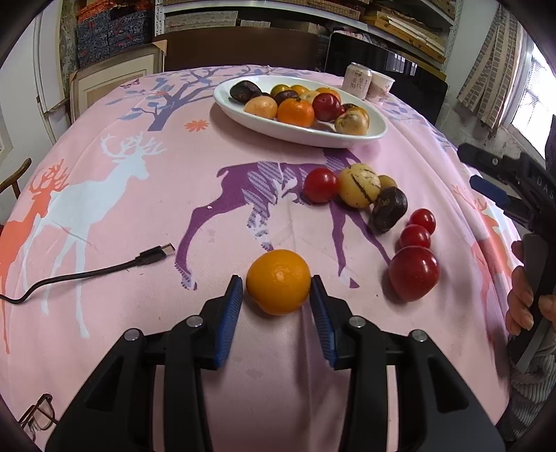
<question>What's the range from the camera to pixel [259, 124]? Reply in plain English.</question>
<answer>Pixel [259, 124] appears at a camera distance of 20.1 centimetres.</answer>
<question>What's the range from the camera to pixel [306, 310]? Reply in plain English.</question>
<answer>Pixel [306, 310] appears at a camera distance of 12.6 centimetres.</answer>
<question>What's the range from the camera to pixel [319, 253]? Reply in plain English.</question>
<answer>Pixel [319, 253] appears at a camera distance of 15.4 centimetres.</answer>
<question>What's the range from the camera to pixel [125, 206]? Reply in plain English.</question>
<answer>Pixel [125, 206] appears at a camera distance of 15.3 centimetres.</answer>
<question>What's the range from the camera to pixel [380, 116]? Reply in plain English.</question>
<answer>Pixel [380, 116] appears at a camera distance of 27.4 centimetres.</answer>
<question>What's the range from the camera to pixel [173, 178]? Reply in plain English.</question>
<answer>Pixel [173, 178] appears at a camera distance of 18.0 centimetres.</answer>
